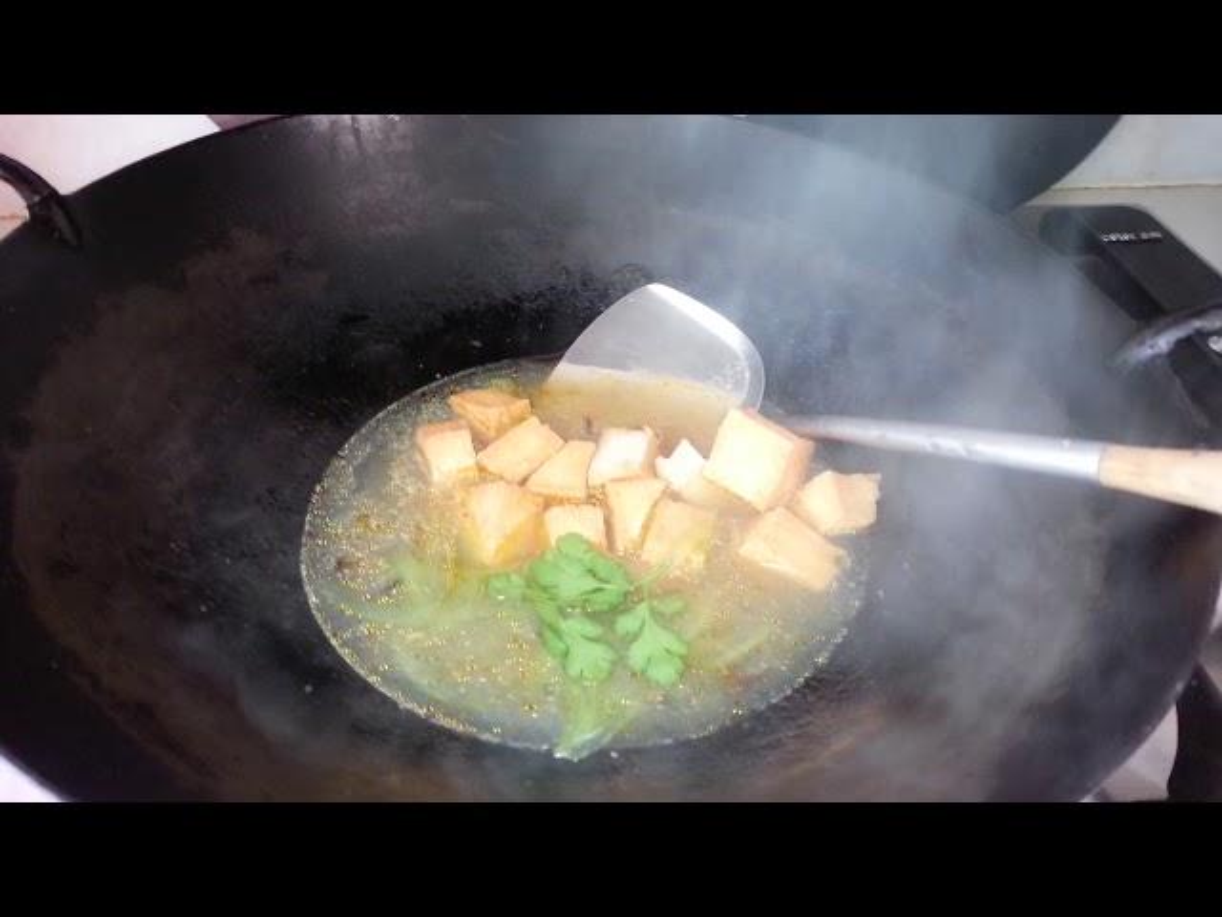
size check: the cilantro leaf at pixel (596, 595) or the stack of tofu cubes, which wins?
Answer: stack of tofu cubes
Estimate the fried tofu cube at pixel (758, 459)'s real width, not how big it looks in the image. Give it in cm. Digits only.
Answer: 3.1
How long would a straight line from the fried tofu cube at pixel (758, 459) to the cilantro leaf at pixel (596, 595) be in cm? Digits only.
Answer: 7.1
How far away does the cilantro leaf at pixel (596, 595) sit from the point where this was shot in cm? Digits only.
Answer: 49.1
